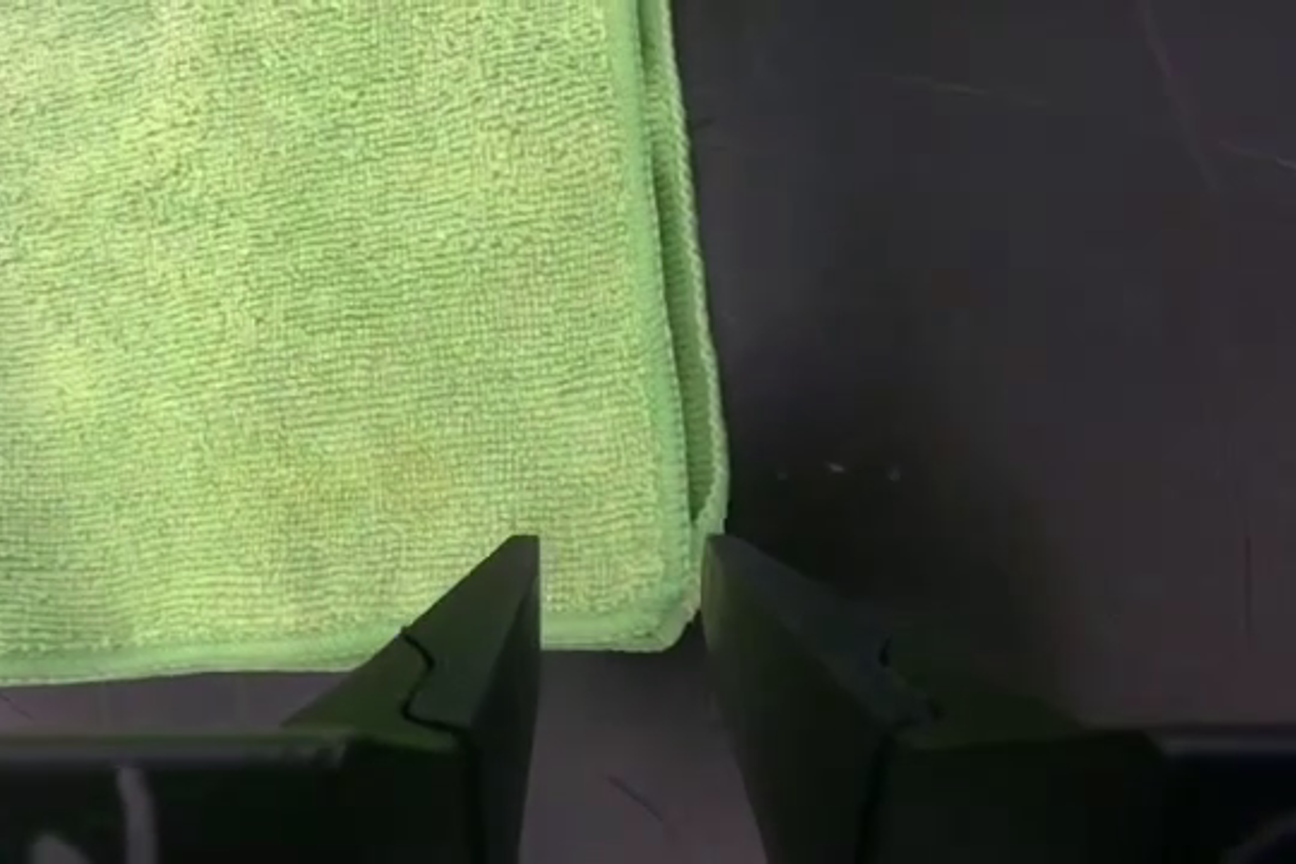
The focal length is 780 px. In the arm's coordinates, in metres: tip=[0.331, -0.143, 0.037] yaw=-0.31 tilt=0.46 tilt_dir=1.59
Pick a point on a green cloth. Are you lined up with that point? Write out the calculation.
Green cloth: at (267, 327)
Going straight down, the gripper lands at: (639, 557)
Gap right in the image ≈ -0.079 m
Gap up in the image ≈ 0.047 m
Image right, in the arm's axes = (cos(yaw), sin(yaw)) = (cos(-0.31), sin(-0.31)) = (0.952, -0.305)
Image up, in the arm's axes = (-sin(yaw), cos(yaw)) = (0.305, 0.952)
Move = gap right × image right + gap up × image up = -0.079 × (0.952, -0.305) + 0.047 × (0.305, 0.952) = (-0.061, 0.069) m
Target = tip + move = (0.331, -0.143) + (-0.061, 0.069) = (0.270, -0.074) m
Distance to move = √((-0.061)² + 0.069²) = 0.092 m
Lined up (within 0.02 m)? 0.092 ≥ 0.02, so no
